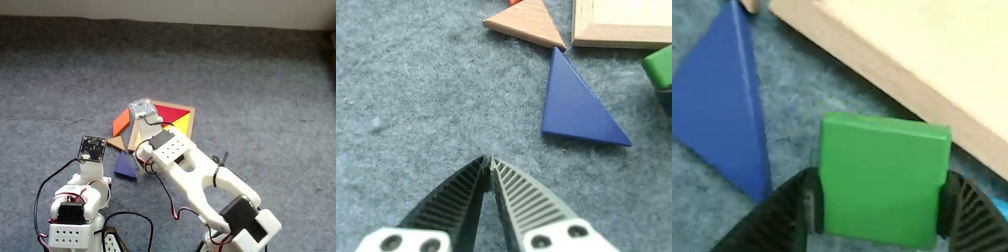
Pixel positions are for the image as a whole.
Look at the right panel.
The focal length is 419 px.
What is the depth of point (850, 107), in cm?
13.5
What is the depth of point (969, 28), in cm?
12.3
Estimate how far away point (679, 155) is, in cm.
14.3
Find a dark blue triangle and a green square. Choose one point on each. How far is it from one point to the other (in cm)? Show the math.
Dark blue triangle: pixel (715, 100), depth ~ 12.6 cm
Green square: pixel (883, 179), depth ~ 11.5 cm
Gap across the image ~ 5.5 cm
Depth gap = 12.6 - 11.5 = 1.1 cm
Straight-line distance = sqrt(gap across the image**2 + depth gap**2) = sqrt(5.5**2 + 1.1**2) = 5.6 cm
